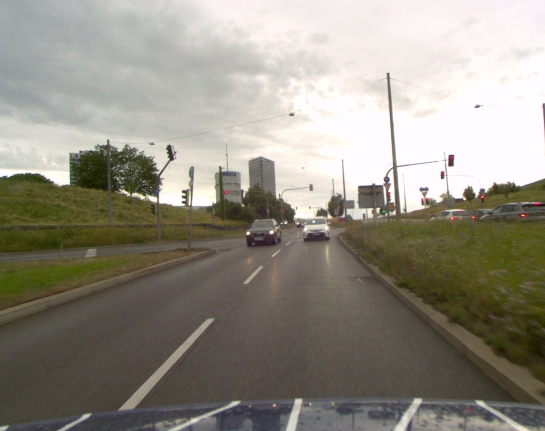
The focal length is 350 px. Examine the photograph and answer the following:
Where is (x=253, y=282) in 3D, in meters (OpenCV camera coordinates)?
(-0.49, 1.79, 9.52)

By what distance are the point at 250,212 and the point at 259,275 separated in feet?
212

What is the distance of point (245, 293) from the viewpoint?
8.12 meters

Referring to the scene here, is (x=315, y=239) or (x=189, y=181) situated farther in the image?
(x=315, y=239)

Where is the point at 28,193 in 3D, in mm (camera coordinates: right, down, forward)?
(-30234, -2635, 46806)

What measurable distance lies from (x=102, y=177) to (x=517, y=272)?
68393 mm

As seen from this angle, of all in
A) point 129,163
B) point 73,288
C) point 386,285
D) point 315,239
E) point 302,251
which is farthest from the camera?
point 129,163

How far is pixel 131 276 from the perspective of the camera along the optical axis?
1042 cm

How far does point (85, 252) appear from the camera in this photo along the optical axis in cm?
2287

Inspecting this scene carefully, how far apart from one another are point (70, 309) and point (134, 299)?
117 cm

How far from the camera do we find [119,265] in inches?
508

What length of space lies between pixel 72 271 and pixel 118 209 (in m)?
41.5

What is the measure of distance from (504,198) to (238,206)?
5912 cm

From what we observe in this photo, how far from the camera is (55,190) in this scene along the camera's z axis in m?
50.8

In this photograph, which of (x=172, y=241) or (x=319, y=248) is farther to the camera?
(x=172, y=241)

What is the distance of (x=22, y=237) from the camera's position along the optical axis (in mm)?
23757

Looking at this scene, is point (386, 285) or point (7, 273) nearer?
point (386, 285)

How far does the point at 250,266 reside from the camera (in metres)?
12.5

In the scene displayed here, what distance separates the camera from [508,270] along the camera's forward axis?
5899mm

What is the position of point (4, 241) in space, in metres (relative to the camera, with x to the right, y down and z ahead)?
(-16.11, 1.60, 22.68)

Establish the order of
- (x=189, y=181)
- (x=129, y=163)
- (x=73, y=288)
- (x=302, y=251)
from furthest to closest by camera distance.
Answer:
(x=129, y=163) → (x=189, y=181) → (x=302, y=251) → (x=73, y=288)

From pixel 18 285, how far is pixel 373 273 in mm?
9217

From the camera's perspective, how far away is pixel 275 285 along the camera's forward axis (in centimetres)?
886
